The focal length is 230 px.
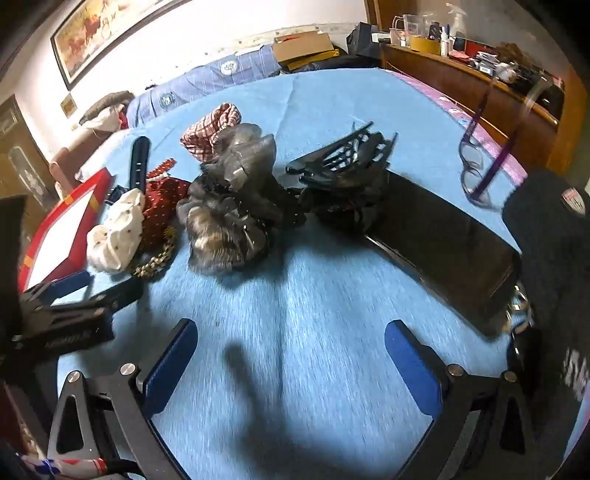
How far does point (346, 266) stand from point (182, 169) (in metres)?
0.288

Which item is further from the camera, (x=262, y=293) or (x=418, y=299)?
(x=262, y=293)

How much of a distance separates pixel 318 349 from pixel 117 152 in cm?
78.3

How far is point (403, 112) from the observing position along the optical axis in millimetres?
297

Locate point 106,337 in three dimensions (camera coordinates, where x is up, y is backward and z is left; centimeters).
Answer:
(-5.7, -10.8, 12.7)

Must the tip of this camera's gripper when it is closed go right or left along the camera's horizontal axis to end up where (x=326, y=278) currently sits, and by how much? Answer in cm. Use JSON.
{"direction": "right", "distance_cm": 2.5}

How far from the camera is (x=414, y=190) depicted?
183 millimetres

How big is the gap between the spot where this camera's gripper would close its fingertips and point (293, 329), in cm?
2.2

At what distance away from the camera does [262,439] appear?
101mm

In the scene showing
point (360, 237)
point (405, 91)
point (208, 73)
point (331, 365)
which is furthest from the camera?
point (208, 73)

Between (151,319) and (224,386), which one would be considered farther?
(151,319)

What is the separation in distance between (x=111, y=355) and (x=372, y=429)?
217 millimetres

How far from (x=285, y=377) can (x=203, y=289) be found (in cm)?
9.5

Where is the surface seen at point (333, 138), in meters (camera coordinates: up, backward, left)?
(0.155, -0.272, -0.058)

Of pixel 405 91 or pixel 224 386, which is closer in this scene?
pixel 224 386

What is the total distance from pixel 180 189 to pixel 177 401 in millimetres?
199

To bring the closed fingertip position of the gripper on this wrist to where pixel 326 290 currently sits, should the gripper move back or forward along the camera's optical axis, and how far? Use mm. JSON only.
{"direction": "forward", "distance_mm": 27}

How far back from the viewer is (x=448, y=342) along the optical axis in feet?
0.371

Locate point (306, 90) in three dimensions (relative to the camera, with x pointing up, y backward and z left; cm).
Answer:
(37.7, -42.0, -3.7)

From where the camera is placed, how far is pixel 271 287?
0.166m

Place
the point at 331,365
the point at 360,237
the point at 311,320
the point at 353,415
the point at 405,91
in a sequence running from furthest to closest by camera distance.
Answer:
1. the point at 405,91
2. the point at 360,237
3. the point at 311,320
4. the point at 331,365
5. the point at 353,415

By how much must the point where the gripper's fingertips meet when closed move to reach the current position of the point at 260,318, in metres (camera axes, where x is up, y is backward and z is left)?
(-0.009, -0.025, 0.022)

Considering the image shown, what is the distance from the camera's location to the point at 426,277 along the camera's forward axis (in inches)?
5.36

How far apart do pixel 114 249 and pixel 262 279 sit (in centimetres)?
13.1

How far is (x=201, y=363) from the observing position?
0.458 feet

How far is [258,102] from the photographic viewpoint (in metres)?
0.422

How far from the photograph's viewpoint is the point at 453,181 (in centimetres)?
19.4
